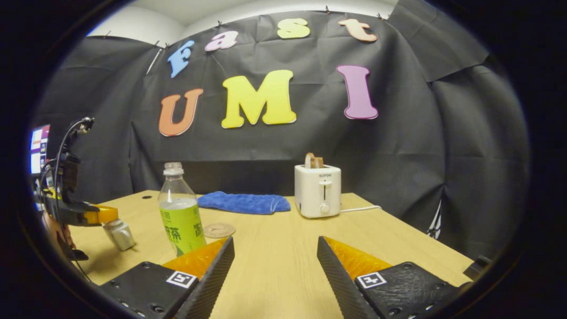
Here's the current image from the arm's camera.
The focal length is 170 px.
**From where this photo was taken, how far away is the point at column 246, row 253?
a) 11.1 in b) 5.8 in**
a

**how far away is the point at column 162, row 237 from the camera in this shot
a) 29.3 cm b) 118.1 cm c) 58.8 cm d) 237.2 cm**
a

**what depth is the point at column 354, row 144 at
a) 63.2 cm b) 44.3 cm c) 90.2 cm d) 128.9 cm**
a

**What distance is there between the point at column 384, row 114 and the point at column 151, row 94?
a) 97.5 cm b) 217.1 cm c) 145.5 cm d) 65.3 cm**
c

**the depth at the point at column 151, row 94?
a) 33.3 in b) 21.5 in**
a

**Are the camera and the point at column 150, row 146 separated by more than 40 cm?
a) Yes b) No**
a

